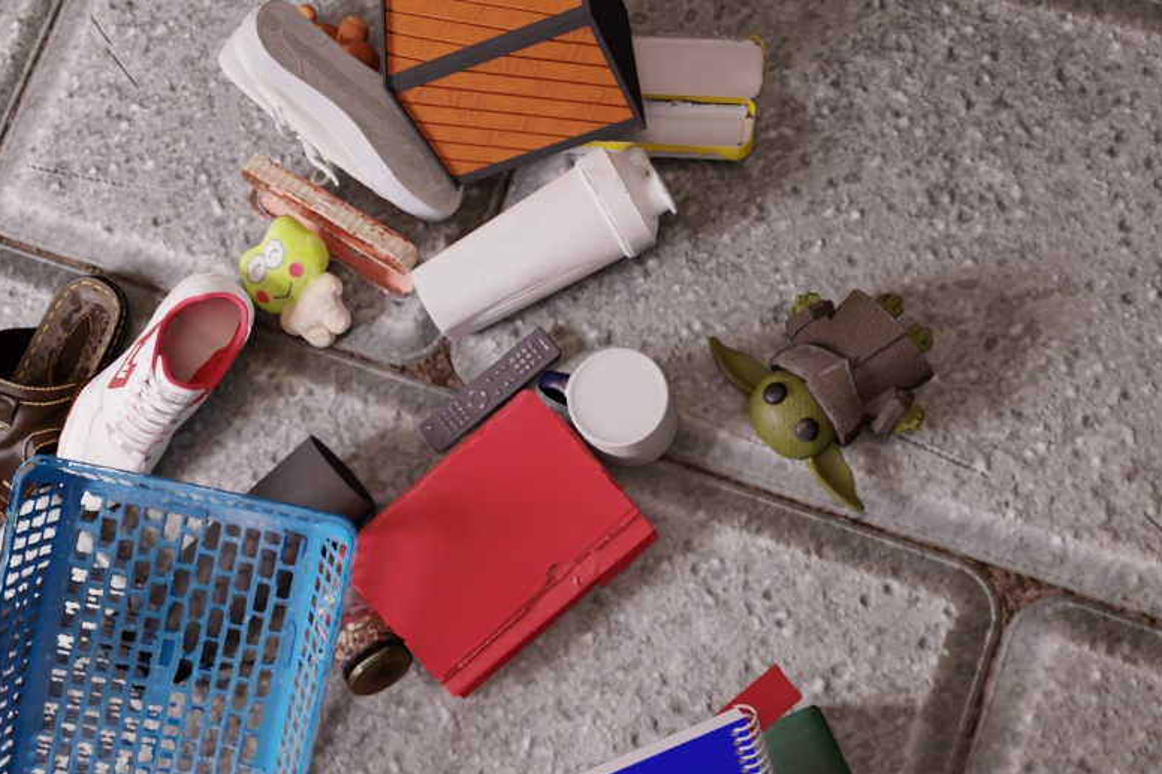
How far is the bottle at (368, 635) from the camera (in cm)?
111.6
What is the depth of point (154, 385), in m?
1.126
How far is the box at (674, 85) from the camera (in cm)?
119.5
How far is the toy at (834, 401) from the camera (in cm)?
108.1
